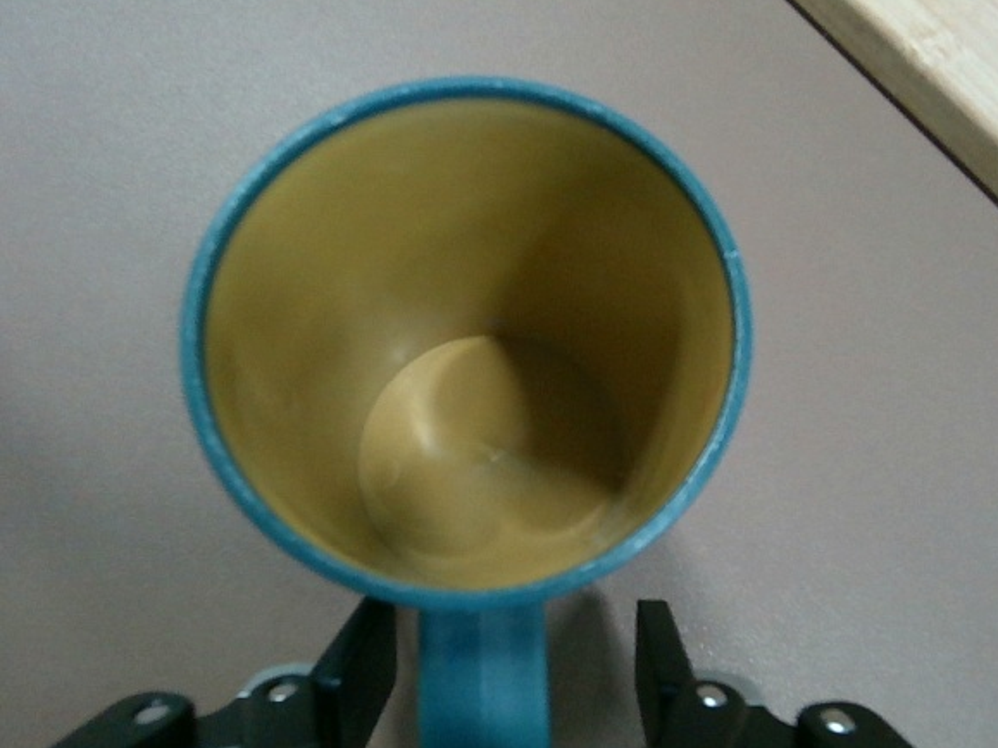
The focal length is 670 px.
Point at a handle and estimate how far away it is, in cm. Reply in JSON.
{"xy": [485, 723], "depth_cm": 9.4}
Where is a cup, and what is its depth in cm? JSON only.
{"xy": [466, 333], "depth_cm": 19.0}
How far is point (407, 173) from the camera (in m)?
0.120
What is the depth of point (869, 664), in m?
0.176
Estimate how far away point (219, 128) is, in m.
0.213
